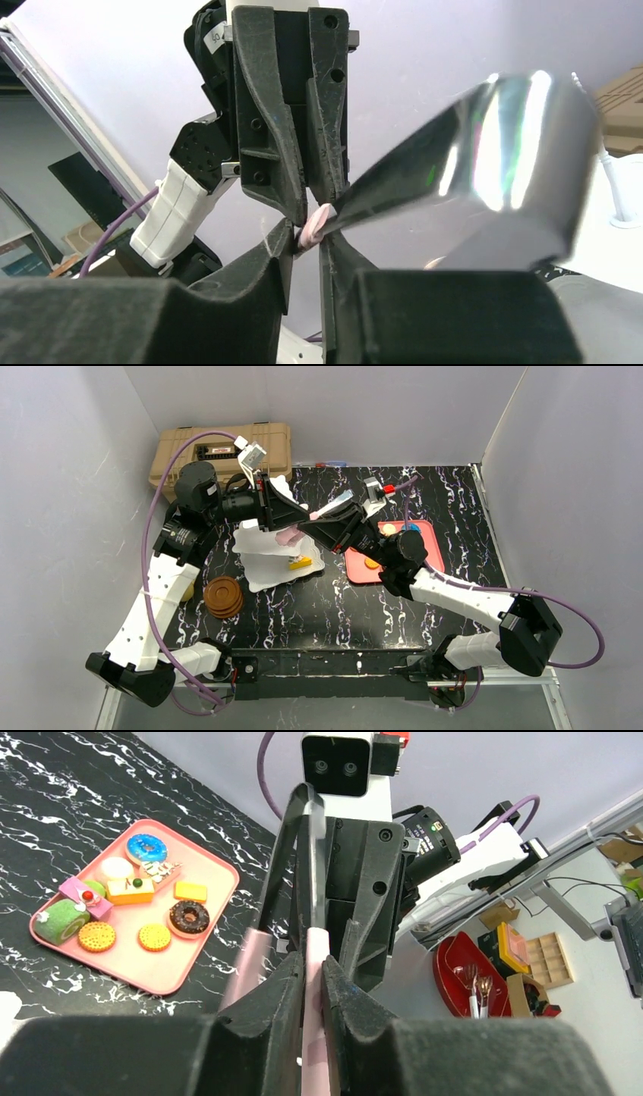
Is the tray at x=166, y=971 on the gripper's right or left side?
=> Left.
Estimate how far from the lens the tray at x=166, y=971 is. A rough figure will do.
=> Around 52 centimeters.
